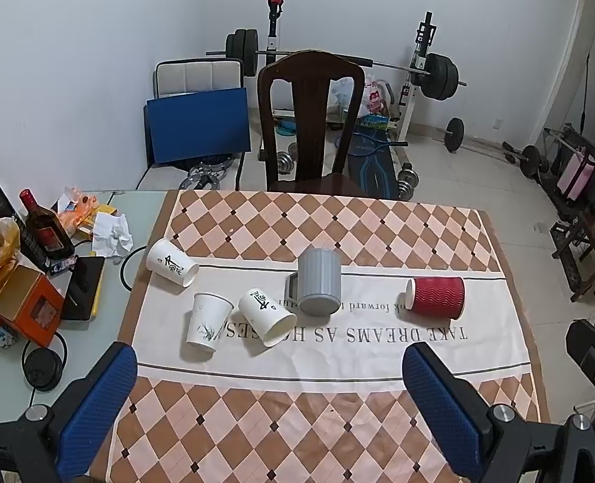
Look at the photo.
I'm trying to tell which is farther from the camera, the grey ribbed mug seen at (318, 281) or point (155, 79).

Out of the grey ribbed mug seen at (318, 281) and point (155, 79), the one further from the camera is point (155, 79).

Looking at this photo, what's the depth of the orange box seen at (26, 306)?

The camera sees the orange box seen at (26, 306) at a depth of 0.415 meters.

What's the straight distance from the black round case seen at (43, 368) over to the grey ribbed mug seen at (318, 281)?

The distance from the black round case seen at (43, 368) to the grey ribbed mug seen at (318, 281) is 0.548 meters.

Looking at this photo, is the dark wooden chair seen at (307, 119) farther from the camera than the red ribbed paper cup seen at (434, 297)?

Yes

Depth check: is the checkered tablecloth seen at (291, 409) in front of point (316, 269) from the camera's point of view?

Yes

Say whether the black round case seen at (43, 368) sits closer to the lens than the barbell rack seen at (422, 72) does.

Yes

